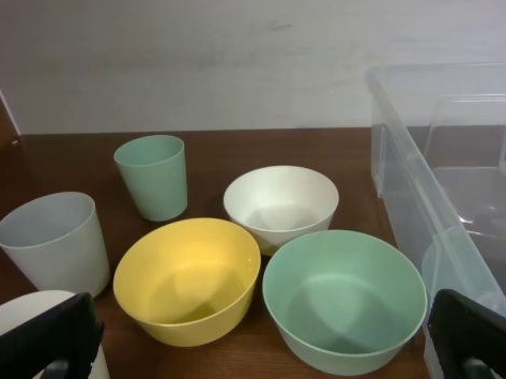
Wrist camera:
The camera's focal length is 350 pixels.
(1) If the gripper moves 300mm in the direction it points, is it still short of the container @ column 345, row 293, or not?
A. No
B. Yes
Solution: A.
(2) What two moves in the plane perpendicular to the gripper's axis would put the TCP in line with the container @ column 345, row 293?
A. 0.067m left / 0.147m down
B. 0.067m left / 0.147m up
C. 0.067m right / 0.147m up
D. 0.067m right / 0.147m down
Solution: D.
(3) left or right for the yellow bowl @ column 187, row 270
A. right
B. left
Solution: B.
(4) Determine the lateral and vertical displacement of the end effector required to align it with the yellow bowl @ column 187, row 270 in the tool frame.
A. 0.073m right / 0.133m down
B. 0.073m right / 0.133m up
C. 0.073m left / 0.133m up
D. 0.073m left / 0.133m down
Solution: D.
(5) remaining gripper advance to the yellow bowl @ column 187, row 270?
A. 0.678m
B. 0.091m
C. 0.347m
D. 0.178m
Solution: D.
